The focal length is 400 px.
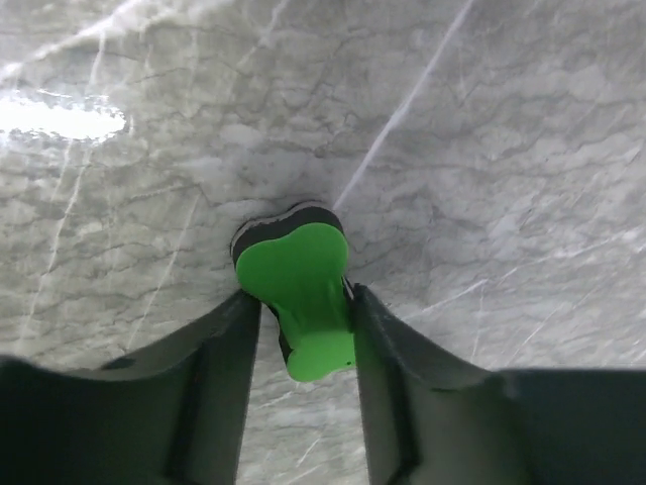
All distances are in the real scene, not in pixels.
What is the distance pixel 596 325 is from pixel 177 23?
0.803 ft

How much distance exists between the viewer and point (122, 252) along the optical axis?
0.430 ft

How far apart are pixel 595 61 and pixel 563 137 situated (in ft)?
0.08

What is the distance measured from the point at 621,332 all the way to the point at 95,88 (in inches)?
11.04

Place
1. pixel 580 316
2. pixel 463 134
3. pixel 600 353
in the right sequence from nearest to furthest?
pixel 463 134 → pixel 580 316 → pixel 600 353

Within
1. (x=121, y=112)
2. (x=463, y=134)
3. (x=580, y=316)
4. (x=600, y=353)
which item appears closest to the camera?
(x=121, y=112)

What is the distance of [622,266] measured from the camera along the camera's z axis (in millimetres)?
192

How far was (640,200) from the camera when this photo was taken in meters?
0.17

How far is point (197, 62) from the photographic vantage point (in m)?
0.10

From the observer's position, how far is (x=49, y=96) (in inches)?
3.98

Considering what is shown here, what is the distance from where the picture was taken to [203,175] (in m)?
0.12

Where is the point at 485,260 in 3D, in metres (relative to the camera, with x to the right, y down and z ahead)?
(0.070, 0.006, 0.169)

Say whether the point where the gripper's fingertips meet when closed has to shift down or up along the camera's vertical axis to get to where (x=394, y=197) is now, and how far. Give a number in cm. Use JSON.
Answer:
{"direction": "up", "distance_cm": 3.5}

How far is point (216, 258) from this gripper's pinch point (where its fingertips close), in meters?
0.04

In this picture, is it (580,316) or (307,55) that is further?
(580,316)

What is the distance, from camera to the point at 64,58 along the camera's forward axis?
9.7 centimetres

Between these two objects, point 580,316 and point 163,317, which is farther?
point 580,316

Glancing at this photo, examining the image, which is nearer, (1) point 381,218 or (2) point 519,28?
(2) point 519,28

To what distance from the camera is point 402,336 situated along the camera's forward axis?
0.315 ft

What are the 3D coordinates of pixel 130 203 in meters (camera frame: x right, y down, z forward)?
(-0.059, -0.013, 0.122)

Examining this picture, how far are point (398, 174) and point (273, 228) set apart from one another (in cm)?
4.8

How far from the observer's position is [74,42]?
0.10 metres

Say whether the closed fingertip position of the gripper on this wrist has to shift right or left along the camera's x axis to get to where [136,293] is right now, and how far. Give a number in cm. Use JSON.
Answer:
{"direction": "left", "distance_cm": 6.1}

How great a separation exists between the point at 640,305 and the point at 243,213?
22.3 cm

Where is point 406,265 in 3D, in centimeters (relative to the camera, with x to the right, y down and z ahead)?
(3.5, 0.8, 16.1)

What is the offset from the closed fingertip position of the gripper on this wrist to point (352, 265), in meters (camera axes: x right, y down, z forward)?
(0.018, -0.010, 0.006)

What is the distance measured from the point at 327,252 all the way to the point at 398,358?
4.7cm
